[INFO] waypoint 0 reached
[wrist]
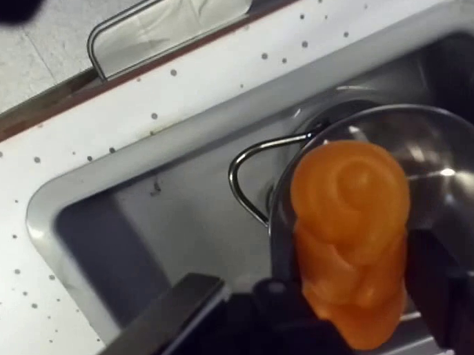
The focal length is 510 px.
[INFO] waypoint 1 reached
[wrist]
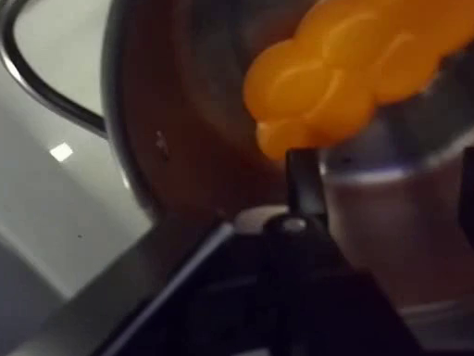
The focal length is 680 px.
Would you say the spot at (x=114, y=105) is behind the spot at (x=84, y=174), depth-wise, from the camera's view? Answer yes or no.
No
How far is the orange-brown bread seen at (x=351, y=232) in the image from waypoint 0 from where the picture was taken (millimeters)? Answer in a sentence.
It's 142 mm away.
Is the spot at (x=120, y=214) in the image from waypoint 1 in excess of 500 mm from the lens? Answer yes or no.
No
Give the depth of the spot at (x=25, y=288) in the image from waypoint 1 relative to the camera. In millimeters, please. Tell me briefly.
Roughly 253 mm from the viewpoint.
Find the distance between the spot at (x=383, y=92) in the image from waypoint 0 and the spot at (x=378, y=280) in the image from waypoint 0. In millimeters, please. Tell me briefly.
Roughly 148 mm in a straight line.
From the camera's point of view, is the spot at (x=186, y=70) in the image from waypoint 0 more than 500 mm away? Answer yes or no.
No
